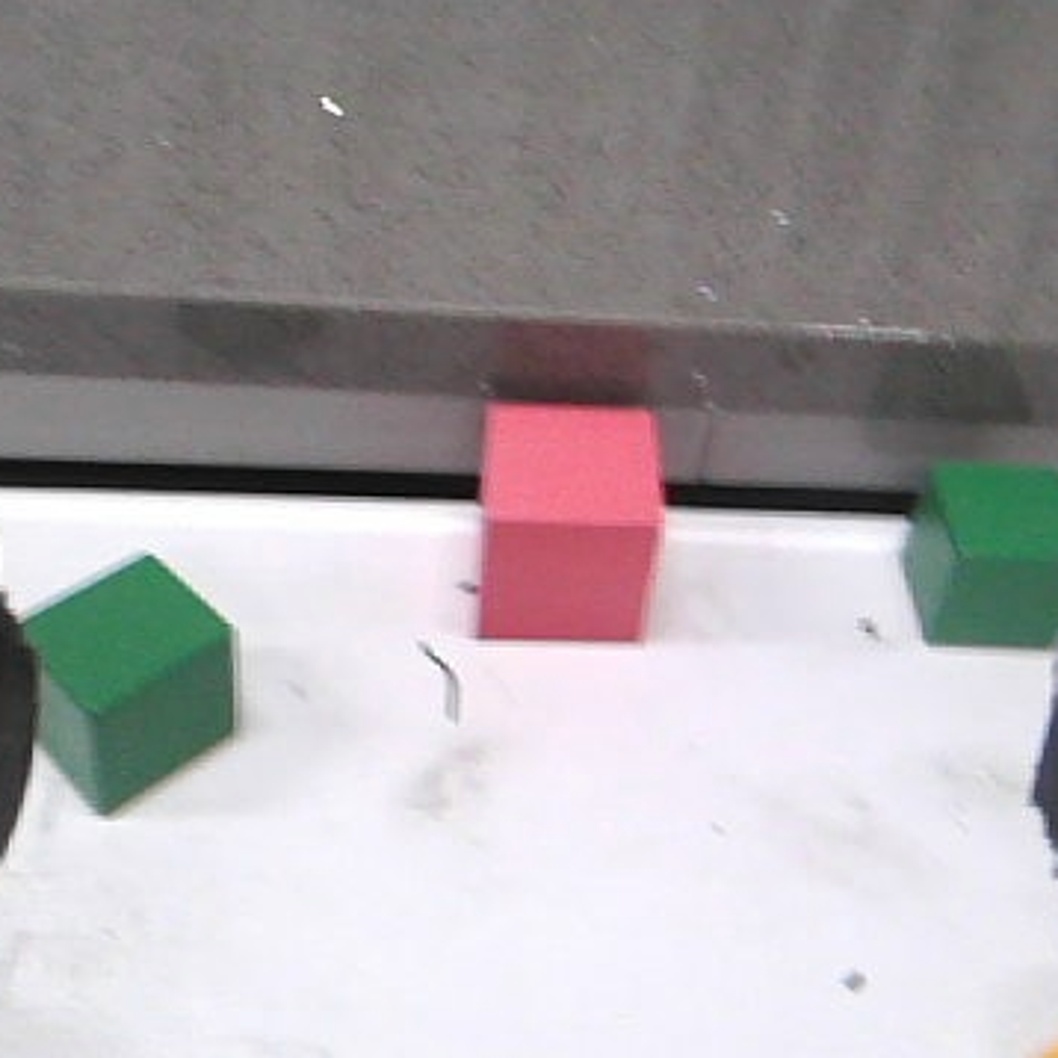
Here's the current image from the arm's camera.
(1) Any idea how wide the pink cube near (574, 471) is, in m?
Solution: 0.06
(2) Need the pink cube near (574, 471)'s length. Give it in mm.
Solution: 80
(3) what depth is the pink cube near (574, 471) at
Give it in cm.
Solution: 49
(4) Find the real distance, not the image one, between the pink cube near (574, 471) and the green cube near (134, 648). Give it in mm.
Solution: 151
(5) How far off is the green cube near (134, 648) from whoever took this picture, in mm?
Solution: 428
